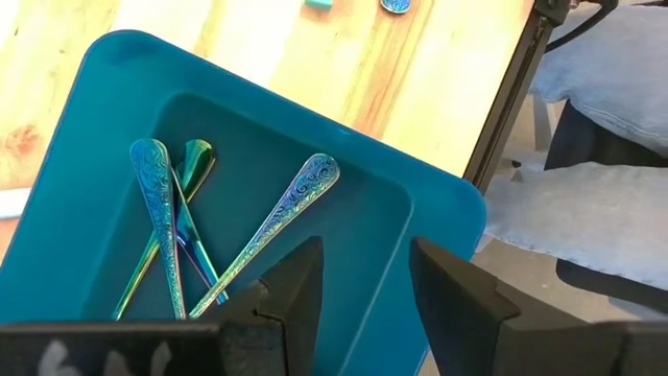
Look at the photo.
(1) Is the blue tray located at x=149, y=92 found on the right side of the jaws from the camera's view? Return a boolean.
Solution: False
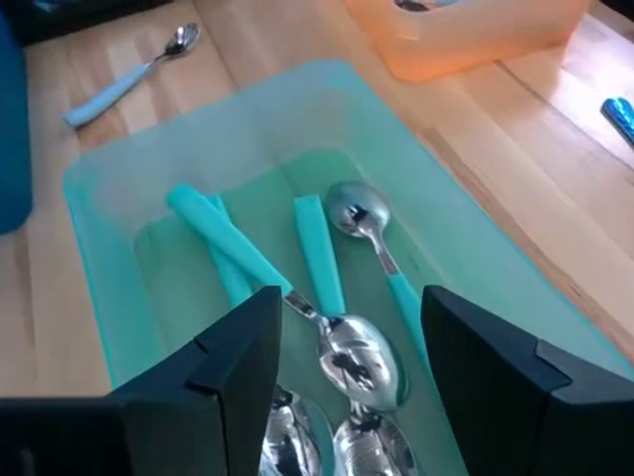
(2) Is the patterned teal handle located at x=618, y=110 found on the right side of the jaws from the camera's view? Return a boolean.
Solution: True
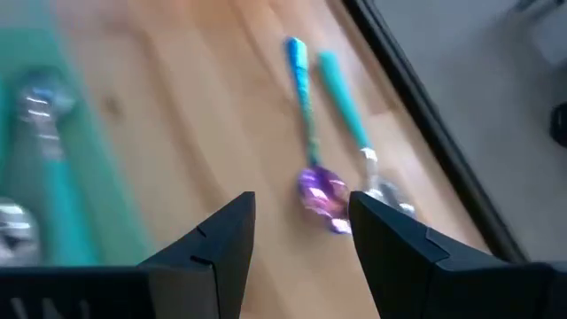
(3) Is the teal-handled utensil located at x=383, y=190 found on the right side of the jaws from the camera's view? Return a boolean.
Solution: True
